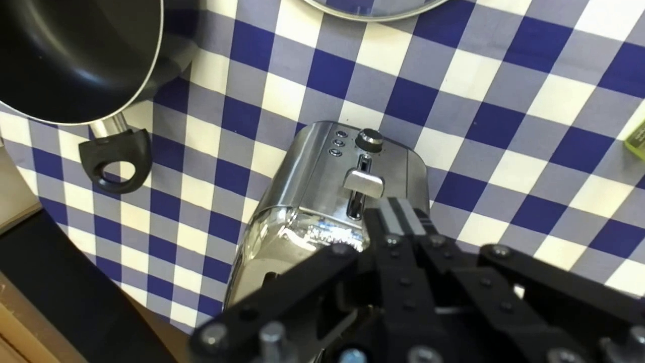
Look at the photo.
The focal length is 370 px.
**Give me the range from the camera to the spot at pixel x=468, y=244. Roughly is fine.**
Estimated at 0.44 m.

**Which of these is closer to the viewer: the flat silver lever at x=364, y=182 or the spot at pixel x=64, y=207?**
It looks like the flat silver lever at x=364, y=182 is nearer.

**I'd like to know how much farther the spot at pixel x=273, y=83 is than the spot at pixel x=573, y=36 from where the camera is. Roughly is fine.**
I'd say 0.08 m.

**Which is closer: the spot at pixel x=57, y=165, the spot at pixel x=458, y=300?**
It's the spot at pixel x=458, y=300.

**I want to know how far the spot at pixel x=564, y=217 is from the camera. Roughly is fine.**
I'd say 0.40 m.

